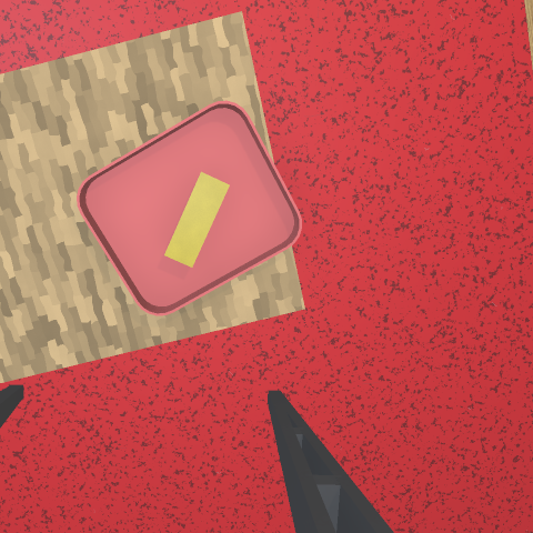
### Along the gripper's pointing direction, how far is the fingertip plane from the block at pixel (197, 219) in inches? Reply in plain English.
Around 10.8 in to go.

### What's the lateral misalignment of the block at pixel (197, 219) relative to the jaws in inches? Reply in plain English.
Should be 0.3 in to the right.

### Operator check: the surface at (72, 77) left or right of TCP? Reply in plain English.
It's left for the surface at (72, 77).

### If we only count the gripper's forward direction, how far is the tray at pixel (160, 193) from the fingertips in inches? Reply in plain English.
The tray at pixel (160, 193): 11.7 in.

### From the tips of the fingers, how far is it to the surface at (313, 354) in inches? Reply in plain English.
Close to 13.8 in.

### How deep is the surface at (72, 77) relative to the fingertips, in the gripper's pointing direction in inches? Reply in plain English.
Looks like 11.6 in.

